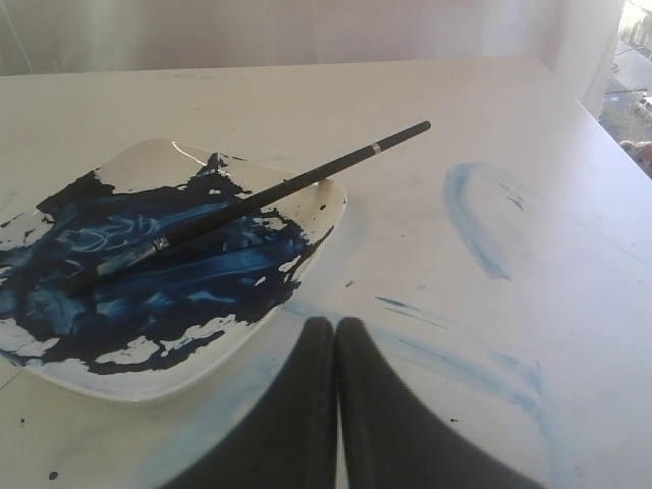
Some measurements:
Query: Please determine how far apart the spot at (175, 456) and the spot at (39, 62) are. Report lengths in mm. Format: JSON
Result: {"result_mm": 764}
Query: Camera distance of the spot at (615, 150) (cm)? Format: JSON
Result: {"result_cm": 48.1}
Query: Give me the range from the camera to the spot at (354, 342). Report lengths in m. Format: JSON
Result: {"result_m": 0.103}
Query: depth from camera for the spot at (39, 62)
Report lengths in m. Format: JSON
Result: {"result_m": 0.804}
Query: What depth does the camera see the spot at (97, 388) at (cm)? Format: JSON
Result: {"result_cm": 27.1}
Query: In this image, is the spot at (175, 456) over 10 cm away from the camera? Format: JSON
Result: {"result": true}
